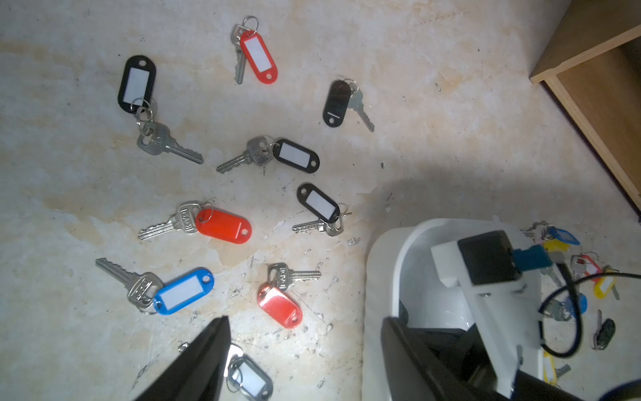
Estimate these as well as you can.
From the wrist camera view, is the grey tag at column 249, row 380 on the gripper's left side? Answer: Yes
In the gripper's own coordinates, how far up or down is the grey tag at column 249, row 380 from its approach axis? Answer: I'd say 0.134m down.
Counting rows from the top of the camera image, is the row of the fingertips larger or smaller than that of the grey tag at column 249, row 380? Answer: The row number is smaller for the fingertips.
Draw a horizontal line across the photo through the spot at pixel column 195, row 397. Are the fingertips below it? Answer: No.
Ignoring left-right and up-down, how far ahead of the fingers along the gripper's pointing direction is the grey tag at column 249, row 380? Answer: About 0.047m, forward only.
